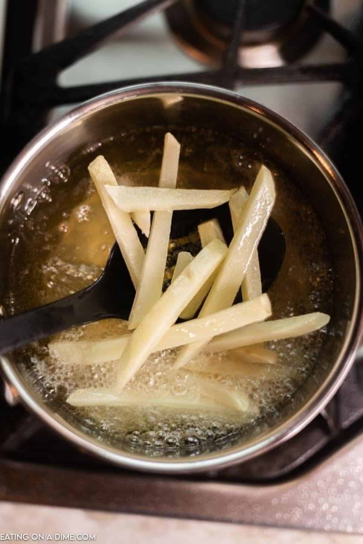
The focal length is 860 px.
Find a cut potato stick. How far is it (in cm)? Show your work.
Pixel: (169, 337)
Endpoints: (53, 355), (270, 309)
Size in the image = sqrt((270 - 53)^2 + (355 - 309)^2) = 222 px
Actual size ≈ 10.5 cm
Depth = focal length * actual size / size in the image = 860 * 10.5 / 222 = 40.7 cm
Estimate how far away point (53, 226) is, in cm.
45.0
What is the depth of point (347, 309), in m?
0.423
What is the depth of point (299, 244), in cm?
44.6
